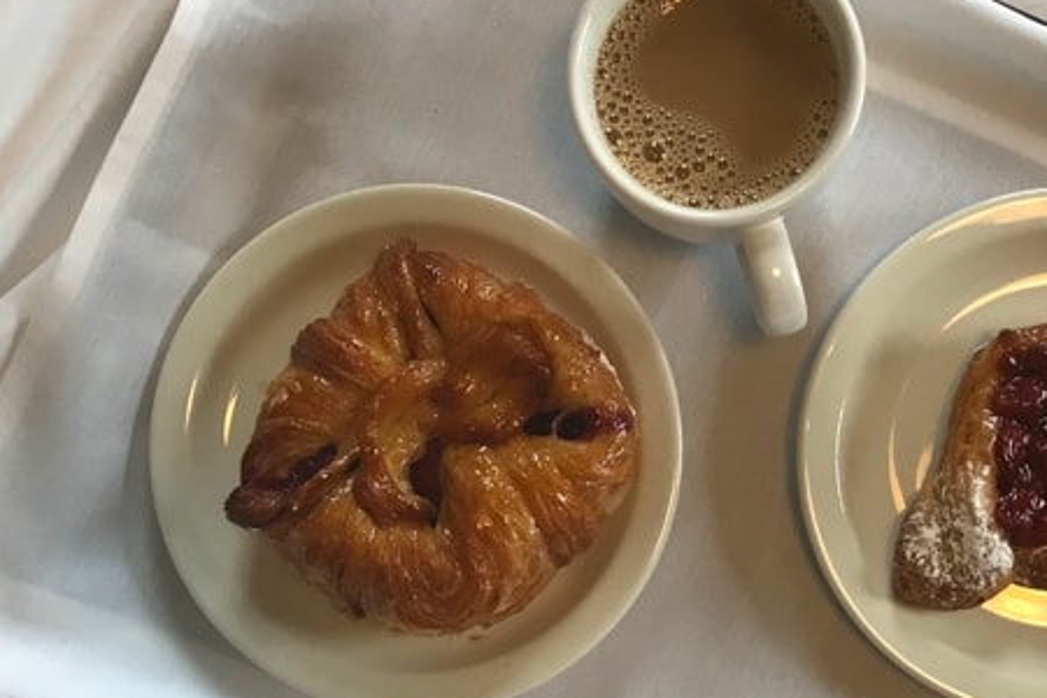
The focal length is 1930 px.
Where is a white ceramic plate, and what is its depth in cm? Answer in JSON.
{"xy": [910, 410], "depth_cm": 60.2}
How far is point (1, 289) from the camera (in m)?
0.613
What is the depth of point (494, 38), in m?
0.610
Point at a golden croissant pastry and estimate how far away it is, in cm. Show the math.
Position in the image: (438, 445)
Opposite edges: (271, 538), (601, 352)
Size in pixels = √((601 − 271)² + (538 − 352)²) = 379 px
Real size ≈ 11.1 cm
Distance = focal length × real size ÷ size in pixels = 1930 × 11.1 ÷ 379 = 56.5 cm
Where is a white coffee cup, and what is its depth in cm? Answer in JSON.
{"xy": [759, 212], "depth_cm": 55.0}
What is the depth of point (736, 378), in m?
0.609
